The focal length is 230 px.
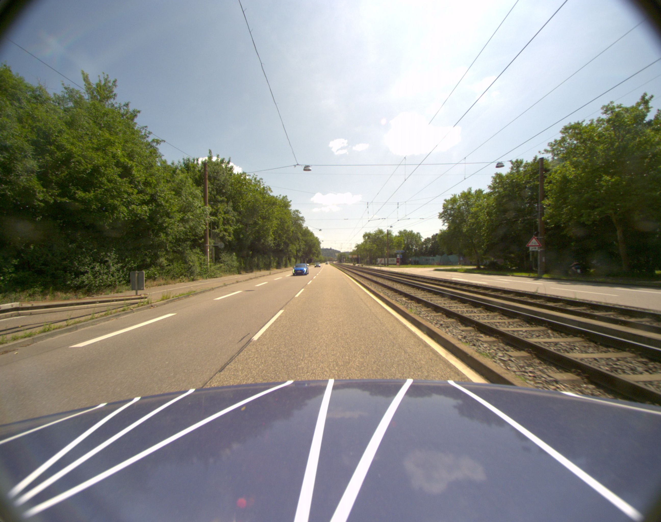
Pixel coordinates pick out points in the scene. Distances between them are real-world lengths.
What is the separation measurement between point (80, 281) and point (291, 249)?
5550 cm

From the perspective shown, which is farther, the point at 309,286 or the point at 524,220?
the point at 524,220

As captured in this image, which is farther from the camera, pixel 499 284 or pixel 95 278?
pixel 499 284

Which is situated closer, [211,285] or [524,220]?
[211,285]

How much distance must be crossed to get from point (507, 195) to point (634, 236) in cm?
1175

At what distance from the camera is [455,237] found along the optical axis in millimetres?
42709

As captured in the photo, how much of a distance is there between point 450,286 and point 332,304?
862 centimetres

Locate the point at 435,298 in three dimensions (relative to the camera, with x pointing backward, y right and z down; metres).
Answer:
(-9.58, 4.27, 1.45)

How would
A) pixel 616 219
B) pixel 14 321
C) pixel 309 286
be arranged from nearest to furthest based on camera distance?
pixel 14 321, pixel 309 286, pixel 616 219

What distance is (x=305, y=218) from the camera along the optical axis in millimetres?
58555

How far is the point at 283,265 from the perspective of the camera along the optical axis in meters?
60.9

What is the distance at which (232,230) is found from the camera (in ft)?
93.8

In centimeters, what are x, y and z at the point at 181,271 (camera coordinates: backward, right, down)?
(-1811, -1175, 58)

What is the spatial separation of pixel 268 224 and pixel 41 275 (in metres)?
28.9

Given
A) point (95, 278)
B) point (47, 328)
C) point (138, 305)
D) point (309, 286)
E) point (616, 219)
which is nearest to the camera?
point (47, 328)

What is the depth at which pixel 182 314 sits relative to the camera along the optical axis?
8109 mm

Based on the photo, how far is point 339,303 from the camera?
9161mm

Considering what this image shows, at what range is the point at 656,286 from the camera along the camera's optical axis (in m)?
13.9

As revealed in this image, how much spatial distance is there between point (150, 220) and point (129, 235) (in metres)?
1.37

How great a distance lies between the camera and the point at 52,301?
9.12m

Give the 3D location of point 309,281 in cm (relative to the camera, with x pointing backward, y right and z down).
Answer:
(-1970, -188, 151)

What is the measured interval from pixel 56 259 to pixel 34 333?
579cm

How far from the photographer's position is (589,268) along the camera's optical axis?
24.6 m
